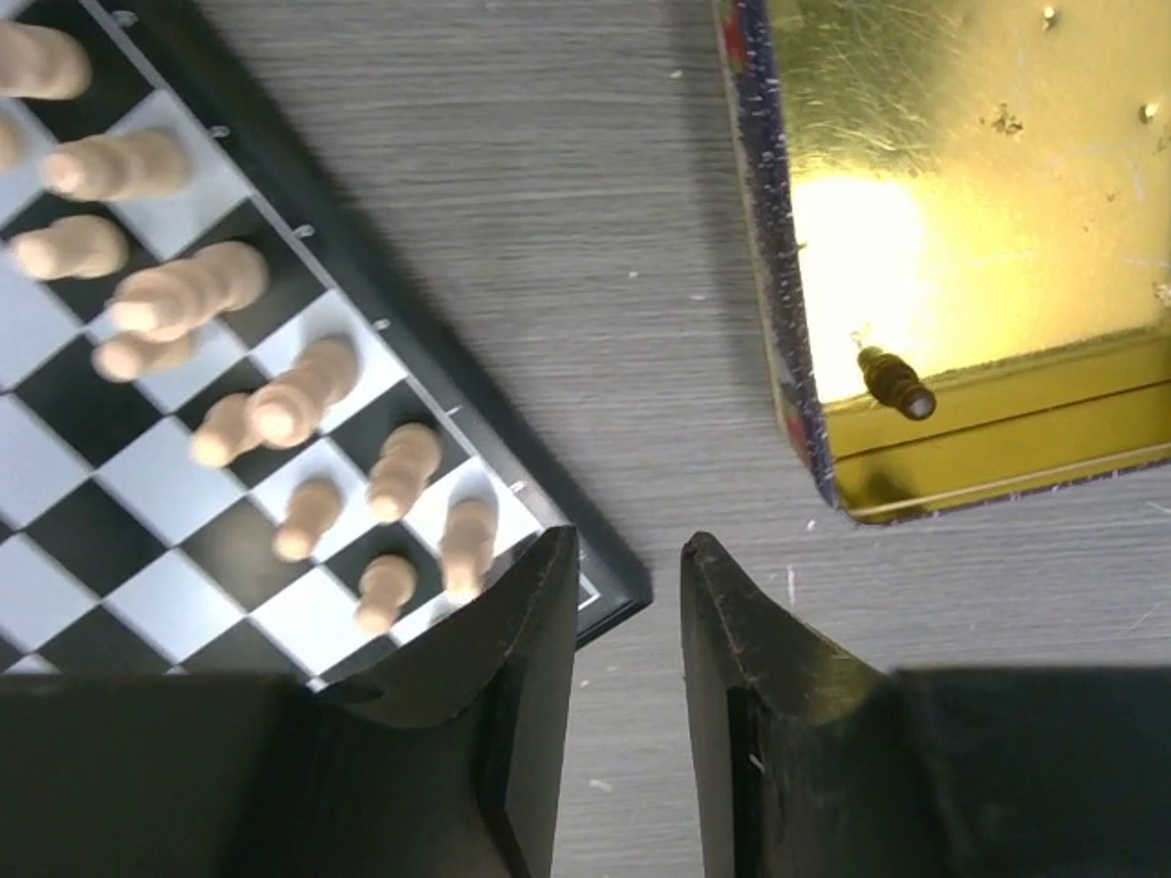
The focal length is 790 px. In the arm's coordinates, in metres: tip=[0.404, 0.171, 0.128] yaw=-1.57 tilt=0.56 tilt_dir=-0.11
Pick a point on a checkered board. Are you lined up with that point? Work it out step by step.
Checkered board: at (75, 556)
Where the gripper would land: (604, 394)
Error right in the picture ≈ -0.166 m
Error up in the picture ≈ -0.045 m
Picture right, in the arm's axes = (cos(yaw), sin(yaw)) = (cos(-1.57), sin(-1.57)) = (0.001, -1.000)
Picture up, in the arm's axes = (-sin(yaw), cos(yaw)) = (1.000, 0.001)
Move = error right × picture right + error up × picture up = -0.166 × (0.001, -1.000) + (-0.045) × (1.000, 0.001) = (-0.045, 0.166) m
Goal = tip + move = (0.404, 0.171) + (-0.045, 0.166) = (0.359, 0.337) m
Length of the move = √((-0.045)² + 0.166²) = 0.172 m
Lined up (within 0.02 m)? 0.172 ≥ 0.02, so no
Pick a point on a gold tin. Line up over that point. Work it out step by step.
Gold tin: at (1087, 191)
Where the gripper would land: (604, 394)
Error right in the picture ≈ 0.149 m
Error up in the picture ≈ 0.063 m
Picture right, in the arm's axes = (cos(yaw), sin(yaw)) = (cos(-1.57), sin(-1.57)) = (0.001, -1.000)
Picture up, in the arm's axes = (-sin(yaw), cos(yaw)) = (1.000, 0.001)
Move = error right × picture right + error up × picture up = 0.149 × (0.001, -1.000) + 0.063 × (1.000, 0.001) = (0.063, -0.149) m
Goal = tip + move = (0.404, 0.171) + (0.063, -0.149) = (0.467, 0.022) m
Length of the move = √(0.063² + (-0.149)²) = 0.162 m
Lined up before the move (within 0.02 m)? 0.162 ≥ 0.02, so no
